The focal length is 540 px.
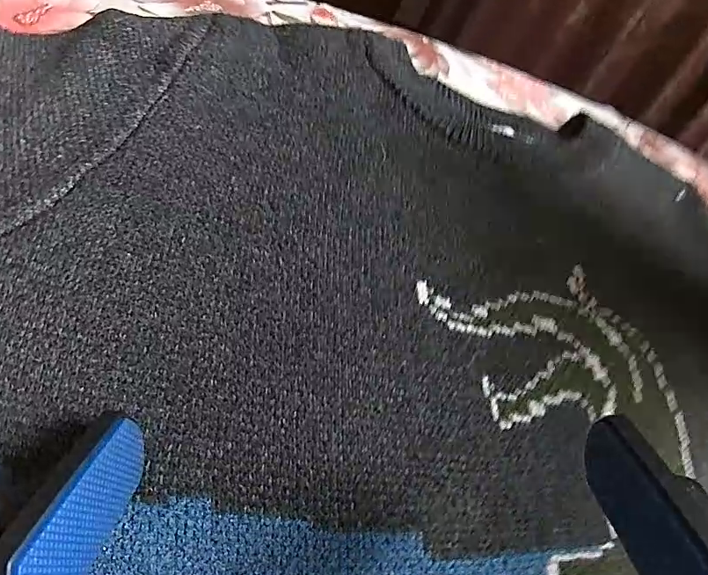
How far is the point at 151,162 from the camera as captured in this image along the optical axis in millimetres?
174

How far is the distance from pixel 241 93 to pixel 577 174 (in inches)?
6.76

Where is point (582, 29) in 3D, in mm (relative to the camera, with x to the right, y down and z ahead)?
(397, -444, 800)

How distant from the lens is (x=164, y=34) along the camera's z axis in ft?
0.684

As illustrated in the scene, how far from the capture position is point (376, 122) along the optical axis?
22.3cm

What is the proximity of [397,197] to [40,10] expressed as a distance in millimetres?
200

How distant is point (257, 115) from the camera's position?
0.201m

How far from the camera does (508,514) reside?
0.142 metres

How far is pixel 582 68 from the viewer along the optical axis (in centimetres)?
79.6

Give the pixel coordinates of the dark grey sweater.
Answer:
[235,258]

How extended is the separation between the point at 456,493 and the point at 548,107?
0.906 ft

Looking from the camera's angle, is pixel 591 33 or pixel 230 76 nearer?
pixel 230 76

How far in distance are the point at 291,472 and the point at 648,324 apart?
0.175 m

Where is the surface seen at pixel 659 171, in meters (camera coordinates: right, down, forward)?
(0.194, -0.072, 0.298)

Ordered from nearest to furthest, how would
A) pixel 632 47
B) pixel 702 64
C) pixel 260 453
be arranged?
pixel 260 453, pixel 702 64, pixel 632 47

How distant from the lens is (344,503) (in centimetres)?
13.0

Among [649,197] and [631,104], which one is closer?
[649,197]

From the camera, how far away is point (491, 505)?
0.143 meters
